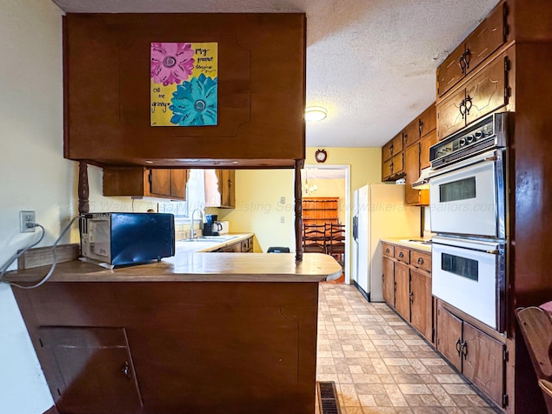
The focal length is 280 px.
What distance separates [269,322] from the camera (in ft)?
4.15

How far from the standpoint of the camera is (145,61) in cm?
144

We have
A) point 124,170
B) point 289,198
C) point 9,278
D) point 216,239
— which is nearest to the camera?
point 9,278

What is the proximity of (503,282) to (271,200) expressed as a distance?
3562mm

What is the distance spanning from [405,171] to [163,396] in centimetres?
341

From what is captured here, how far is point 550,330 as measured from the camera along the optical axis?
1029 mm

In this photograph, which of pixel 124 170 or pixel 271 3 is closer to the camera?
pixel 271 3

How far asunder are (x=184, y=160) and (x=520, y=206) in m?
1.72

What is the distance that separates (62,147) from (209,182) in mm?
2361

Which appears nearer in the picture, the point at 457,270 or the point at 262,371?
the point at 262,371

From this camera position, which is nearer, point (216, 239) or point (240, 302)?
point (240, 302)

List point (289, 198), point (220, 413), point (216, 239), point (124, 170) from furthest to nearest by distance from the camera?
point (289, 198)
point (216, 239)
point (124, 170)
point (220, 413)

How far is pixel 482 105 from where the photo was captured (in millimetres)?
1638

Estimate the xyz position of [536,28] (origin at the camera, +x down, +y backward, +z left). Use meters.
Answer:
(-0.88, -1.39, -1.28)

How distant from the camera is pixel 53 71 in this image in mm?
1388

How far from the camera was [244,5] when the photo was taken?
1432 millimetres

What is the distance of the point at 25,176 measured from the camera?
125cm

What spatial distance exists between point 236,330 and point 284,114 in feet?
3.46

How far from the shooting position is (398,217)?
3.66 metres

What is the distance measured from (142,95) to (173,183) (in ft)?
3.00

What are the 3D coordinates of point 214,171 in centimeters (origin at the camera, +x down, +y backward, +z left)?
(-47, -377, 82)

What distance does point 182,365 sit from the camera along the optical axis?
1.33 m

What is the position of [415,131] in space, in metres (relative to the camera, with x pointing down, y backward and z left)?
(-0.87, -3.27, -1.60)
